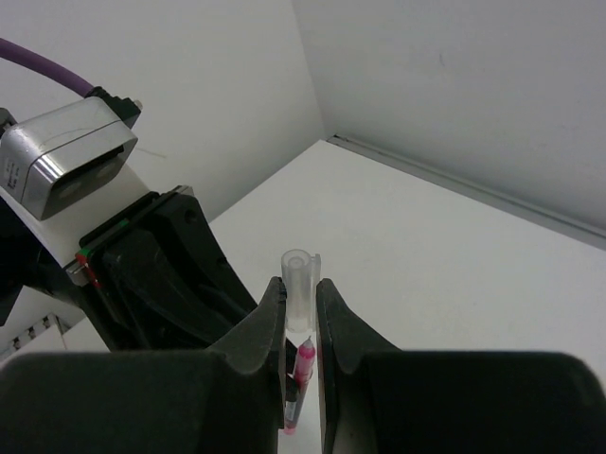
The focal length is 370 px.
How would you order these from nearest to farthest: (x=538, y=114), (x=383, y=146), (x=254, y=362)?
(x=254, y=362) → (x=538, y=114) → (x=383, y=146)

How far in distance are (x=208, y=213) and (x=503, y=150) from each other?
654 mm

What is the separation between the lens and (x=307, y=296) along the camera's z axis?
15.0 cm

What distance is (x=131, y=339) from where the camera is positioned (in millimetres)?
199

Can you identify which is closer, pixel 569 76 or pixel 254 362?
pixel 254 362

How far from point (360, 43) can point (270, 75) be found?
0.23 metres

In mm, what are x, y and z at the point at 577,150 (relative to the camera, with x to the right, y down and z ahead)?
(403, -118, 550)

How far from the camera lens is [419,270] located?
0.59 meters

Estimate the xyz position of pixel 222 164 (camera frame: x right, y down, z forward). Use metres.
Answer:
(-0.203, -0.155, 0.882)

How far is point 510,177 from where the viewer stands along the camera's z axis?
2.181 ft

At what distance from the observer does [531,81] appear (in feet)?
1.77

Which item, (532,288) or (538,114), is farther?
(538,114)

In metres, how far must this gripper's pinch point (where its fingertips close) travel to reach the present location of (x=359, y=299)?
0.45

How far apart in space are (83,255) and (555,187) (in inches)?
26.85

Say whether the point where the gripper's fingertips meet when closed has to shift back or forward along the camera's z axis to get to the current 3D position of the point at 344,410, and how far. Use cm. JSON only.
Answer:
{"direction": "back", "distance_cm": 9.5}

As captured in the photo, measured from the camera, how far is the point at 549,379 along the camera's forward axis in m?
0.03

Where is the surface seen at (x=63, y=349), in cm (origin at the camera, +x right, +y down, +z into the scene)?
(-44.1, 21.7, 66.6)

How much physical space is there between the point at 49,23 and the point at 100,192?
1.923 ft

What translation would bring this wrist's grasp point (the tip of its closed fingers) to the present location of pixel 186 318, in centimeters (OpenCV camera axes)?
(-5.8, 2.1, 3.5)

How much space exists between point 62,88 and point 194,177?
0.992 ft

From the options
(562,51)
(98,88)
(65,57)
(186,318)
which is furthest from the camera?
(65,57)

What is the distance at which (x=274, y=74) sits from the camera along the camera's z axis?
871 millimetres

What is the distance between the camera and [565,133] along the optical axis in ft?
1.79

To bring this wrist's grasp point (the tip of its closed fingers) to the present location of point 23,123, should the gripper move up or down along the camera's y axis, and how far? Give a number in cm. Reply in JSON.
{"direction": "up", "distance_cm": 6.1}

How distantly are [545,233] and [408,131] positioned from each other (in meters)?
0.34

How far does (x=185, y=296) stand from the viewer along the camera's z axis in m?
0.19

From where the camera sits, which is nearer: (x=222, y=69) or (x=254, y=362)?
(x=254, y=362)
